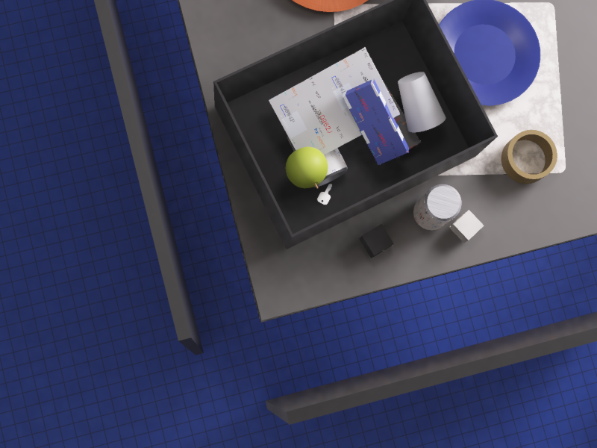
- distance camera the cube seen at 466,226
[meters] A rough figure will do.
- ~2.0 m
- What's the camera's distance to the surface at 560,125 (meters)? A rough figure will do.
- ~2.0 m
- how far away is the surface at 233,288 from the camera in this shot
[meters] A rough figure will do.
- ~2.6 m
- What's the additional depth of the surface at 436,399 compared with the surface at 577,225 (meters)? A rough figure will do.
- ~0.5 m
